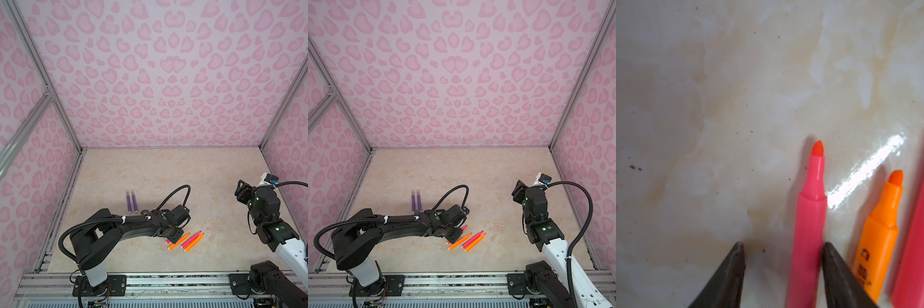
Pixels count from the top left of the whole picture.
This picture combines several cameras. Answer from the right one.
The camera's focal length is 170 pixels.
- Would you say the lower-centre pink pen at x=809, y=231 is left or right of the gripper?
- right
